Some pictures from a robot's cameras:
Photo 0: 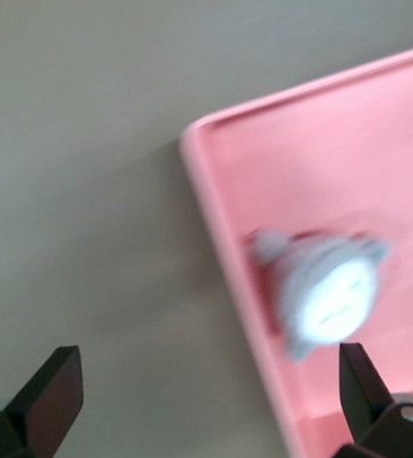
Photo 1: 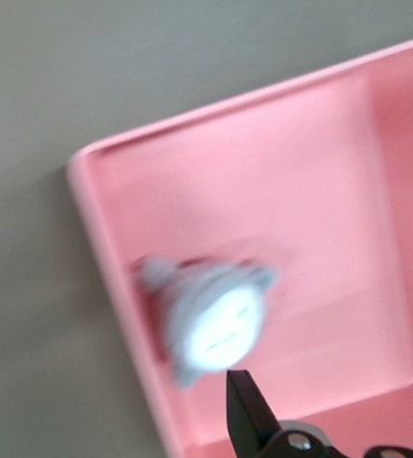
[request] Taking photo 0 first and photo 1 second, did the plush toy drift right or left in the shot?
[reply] left
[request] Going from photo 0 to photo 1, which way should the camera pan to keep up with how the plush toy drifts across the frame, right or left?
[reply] left
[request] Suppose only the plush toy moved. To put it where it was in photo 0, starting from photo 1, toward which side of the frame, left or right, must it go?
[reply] right
